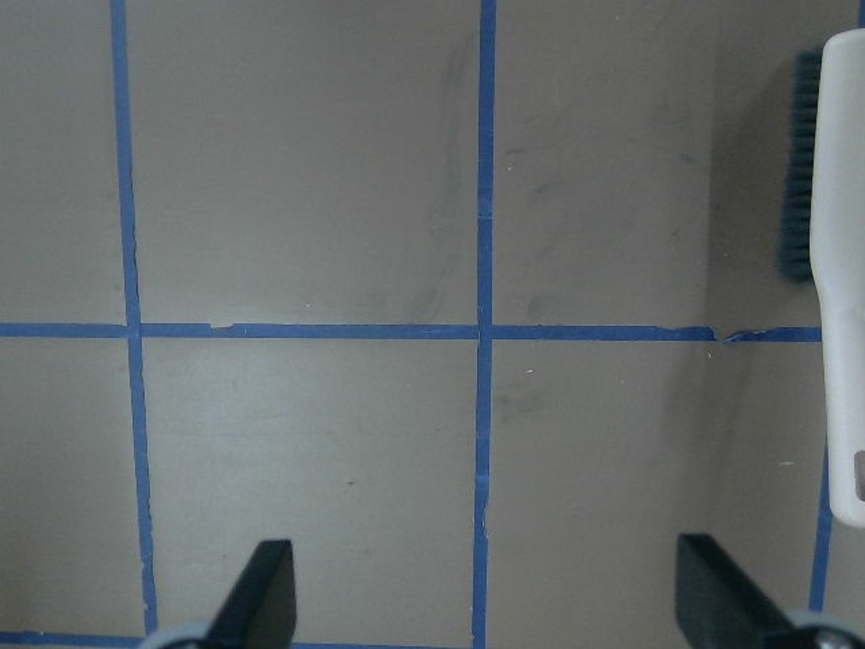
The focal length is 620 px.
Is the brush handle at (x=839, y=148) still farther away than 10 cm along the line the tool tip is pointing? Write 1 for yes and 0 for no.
1
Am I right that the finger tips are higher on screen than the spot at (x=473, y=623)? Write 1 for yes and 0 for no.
1
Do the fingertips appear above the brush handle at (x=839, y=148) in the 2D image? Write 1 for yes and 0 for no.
0
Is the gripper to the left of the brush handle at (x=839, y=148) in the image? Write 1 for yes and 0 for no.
1
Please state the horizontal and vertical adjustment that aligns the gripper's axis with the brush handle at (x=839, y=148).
right 21.6 cm, then up 14.0 cm
